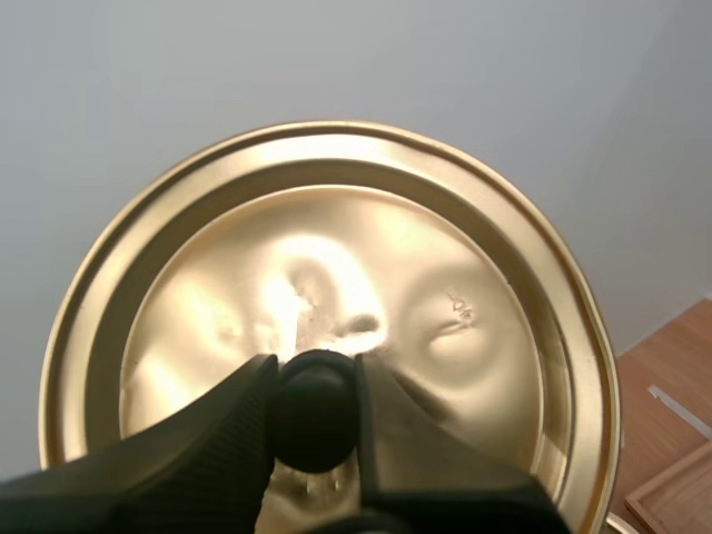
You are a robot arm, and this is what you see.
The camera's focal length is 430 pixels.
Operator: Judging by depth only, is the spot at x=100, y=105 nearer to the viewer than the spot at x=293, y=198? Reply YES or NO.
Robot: NO
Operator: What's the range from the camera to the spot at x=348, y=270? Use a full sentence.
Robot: In this image, the depth of the spot at x=348, y=270 is roughly 13.9 cm.
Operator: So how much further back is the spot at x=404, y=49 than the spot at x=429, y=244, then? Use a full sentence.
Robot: Behind the spot at x=429, y=244, at a greater camera distance, sits the spot at x=404, y=49, by 16.8 cm.
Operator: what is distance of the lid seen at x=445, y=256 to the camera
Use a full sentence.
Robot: The depth of the lid seen at x=445, y=256 is 13.9 cm.
